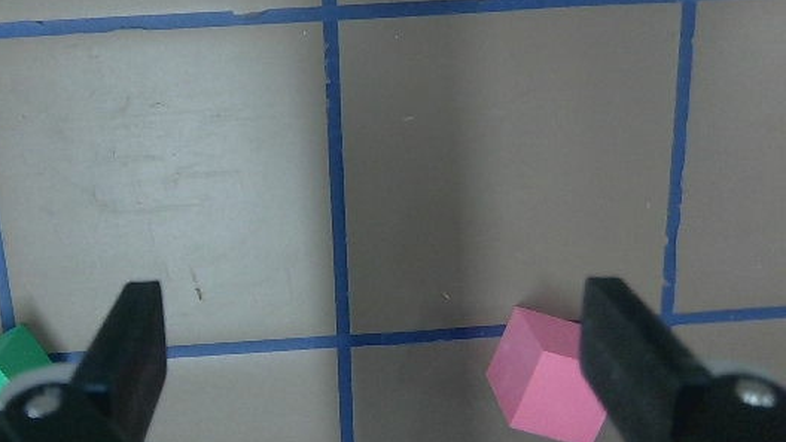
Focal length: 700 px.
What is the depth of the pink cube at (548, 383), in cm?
48.1
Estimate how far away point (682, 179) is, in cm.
49.1
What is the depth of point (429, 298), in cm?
50.5
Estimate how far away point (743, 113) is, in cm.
48.2
